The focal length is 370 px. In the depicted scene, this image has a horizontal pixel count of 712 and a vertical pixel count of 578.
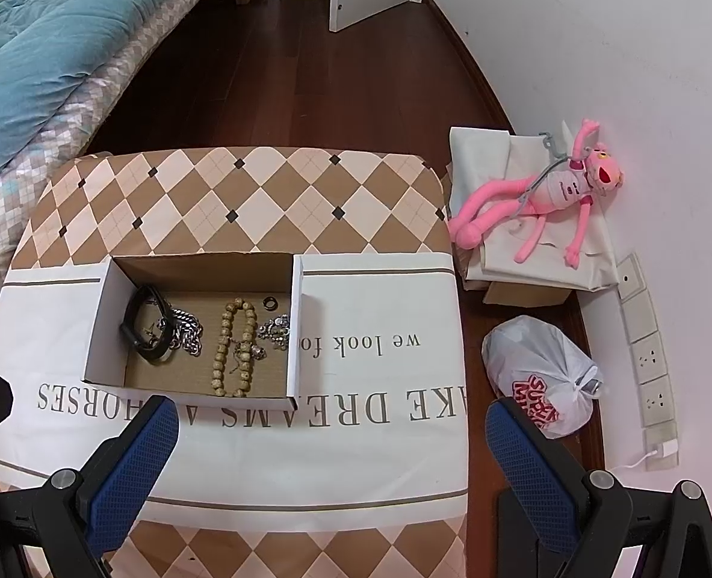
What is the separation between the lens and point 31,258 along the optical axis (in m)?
0.35

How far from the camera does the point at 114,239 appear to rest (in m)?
0.38

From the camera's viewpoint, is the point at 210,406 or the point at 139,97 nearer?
the point at 210,406

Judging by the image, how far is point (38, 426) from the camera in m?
0.27

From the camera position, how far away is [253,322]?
34.3 cm

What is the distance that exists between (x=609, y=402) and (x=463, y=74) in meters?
1.42

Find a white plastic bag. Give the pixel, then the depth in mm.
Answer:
(544,377), 654 mm

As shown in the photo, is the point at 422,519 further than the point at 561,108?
No

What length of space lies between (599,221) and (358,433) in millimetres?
740

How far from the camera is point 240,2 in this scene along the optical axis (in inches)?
64.35

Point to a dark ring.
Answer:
[268,302]

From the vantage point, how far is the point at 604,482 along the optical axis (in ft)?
0.21

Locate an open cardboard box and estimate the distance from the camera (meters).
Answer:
(105, 323), 0.279 meters

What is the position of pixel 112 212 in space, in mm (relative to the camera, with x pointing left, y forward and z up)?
(309, 394, 100)

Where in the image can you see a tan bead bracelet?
(234, 347)

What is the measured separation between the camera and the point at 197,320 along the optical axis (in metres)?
0.34

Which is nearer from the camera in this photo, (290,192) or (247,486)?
(247,486)

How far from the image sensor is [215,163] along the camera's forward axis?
439 millimetres

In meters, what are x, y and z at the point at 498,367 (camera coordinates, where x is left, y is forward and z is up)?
(-0.304, 0.740, -0.166)

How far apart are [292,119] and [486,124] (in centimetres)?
72.4

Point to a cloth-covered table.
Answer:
(376,444)

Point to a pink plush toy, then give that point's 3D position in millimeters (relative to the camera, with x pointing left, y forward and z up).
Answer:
[544,198], at (-431, 751, 206)

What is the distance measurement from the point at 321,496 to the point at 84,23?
2.837ft
